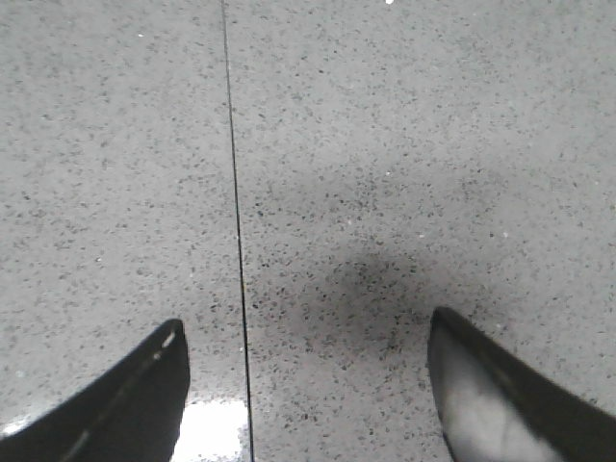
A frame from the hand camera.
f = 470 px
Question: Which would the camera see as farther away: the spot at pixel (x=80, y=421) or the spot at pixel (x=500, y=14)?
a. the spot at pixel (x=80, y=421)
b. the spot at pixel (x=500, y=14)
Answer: b

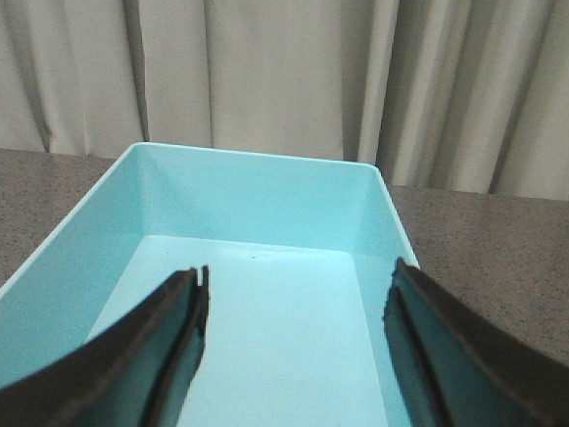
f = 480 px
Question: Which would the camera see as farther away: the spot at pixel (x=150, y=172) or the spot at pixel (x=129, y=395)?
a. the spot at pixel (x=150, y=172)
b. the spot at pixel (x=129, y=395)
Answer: a

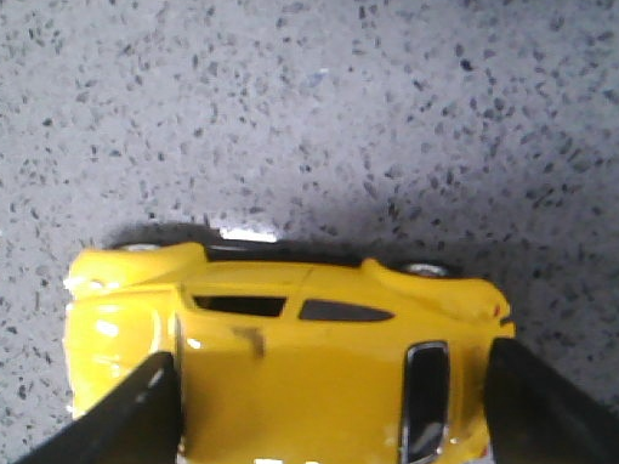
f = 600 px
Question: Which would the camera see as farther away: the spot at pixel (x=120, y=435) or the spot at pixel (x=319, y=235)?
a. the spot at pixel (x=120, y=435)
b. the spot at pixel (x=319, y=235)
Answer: b

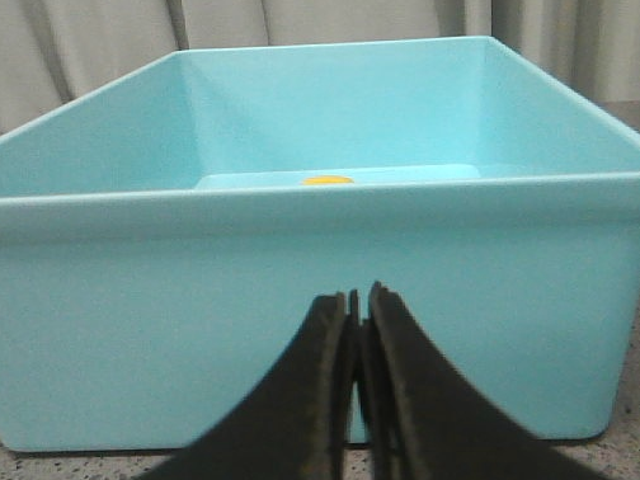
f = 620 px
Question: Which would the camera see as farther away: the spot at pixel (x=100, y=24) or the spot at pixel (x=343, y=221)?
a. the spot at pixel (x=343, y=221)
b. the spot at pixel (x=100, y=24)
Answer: b

